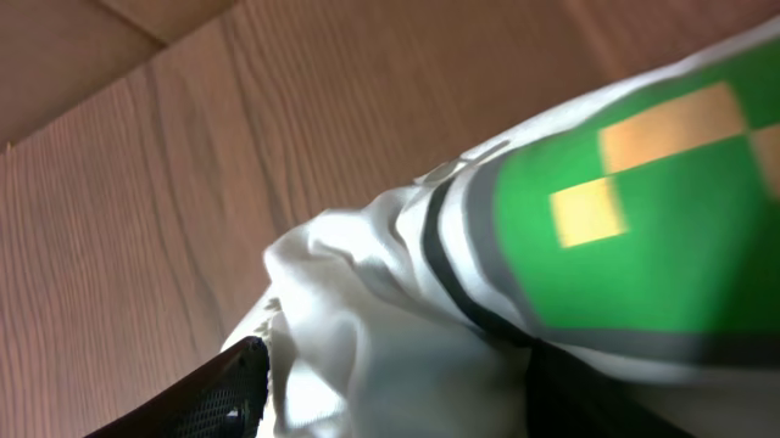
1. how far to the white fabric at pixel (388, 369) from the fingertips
0.2 inches.
